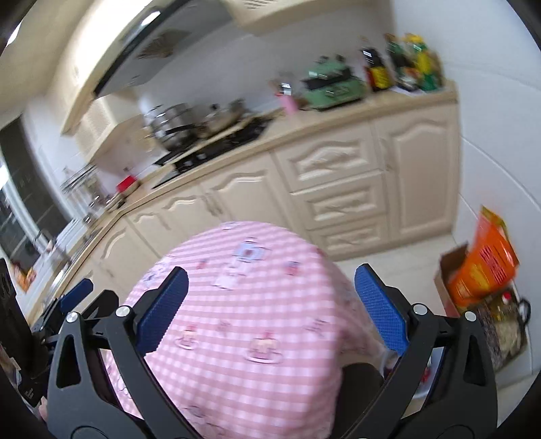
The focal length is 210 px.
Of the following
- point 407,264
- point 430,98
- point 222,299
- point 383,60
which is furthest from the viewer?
point 407,264

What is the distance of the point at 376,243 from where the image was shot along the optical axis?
1.00 meters

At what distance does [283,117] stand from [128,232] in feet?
4.37

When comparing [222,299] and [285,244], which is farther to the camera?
[285,244]

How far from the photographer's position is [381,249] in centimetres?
101.1

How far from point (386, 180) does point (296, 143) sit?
0.41 meters

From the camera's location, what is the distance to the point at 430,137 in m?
0.61

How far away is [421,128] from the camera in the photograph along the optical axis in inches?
23.91

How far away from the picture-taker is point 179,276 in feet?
0.32

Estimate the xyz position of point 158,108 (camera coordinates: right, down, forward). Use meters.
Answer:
(-0.692, -0.608, 1.030)

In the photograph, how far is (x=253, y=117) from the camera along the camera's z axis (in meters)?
1.02

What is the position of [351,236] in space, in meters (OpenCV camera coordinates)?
(0.401, 0.145, 0.996)

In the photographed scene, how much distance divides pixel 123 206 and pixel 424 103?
75.74 inches

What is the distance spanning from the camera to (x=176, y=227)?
1.20 metres

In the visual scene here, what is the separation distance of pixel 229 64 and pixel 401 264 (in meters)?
1.55

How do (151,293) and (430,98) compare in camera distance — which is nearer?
(151,293)

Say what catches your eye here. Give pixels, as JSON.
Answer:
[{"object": "orange carton", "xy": [487, 267]}, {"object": "dark bag", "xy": [504, 331]}, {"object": "brown cardboard box", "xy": [450, 270]}]

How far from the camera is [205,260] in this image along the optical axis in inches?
18.41
